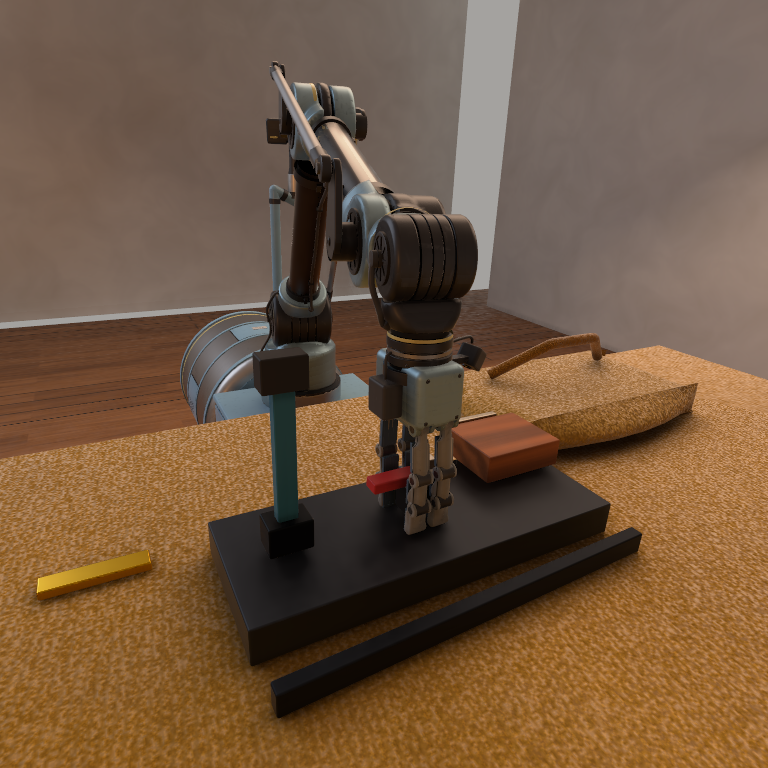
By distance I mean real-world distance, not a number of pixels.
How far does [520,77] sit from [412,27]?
1.14 metres

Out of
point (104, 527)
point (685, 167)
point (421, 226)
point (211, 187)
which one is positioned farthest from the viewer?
point (211, 187)

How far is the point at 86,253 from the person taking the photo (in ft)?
13.46

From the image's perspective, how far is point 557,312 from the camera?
14.085 feet

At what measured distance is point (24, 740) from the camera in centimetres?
38.4

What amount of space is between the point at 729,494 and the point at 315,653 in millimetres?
587

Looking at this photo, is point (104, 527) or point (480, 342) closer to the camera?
point (104, 527)

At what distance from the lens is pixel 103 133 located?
3898 mm

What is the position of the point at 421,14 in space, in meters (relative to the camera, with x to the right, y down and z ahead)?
(0.325, -3.203, 4.674)

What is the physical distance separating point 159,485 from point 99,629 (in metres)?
0.23

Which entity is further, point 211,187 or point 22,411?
point 211,187

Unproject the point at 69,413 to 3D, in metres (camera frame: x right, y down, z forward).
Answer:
(-1.529, 0.143, 2.622)

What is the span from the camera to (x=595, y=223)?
3853mm

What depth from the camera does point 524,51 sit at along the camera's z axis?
4.20 metres

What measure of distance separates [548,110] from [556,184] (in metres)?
0.55

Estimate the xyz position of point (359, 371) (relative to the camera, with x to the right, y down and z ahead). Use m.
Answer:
(-0.150, -0.077, 3.309)

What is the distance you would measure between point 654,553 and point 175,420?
238.1 cm

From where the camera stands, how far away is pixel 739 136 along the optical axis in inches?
115.89

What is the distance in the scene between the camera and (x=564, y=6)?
3818 millimetres

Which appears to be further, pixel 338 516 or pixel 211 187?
pixel 211 187

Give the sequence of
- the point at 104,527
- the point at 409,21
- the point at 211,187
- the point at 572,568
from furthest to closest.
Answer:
the point at 409,21 → the point at 211,187 → the point at 104,527 → the point at 572,568

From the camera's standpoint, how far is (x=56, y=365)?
321.9 cm

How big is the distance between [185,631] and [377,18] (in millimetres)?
5202
